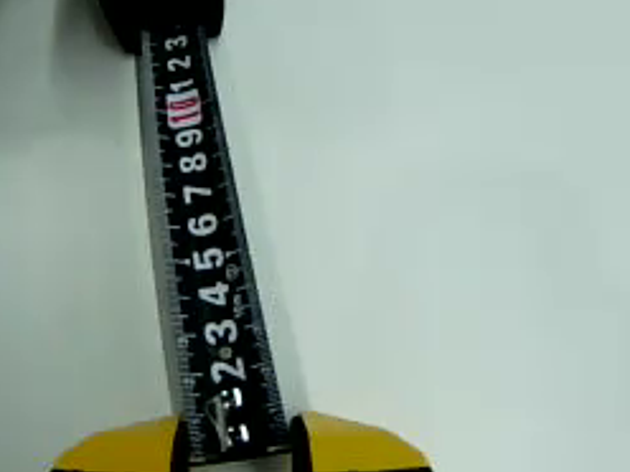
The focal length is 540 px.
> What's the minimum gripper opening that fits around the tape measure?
Approx. 2.5 centimeters.
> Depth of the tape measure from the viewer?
Approx. 11.9 centimeters.
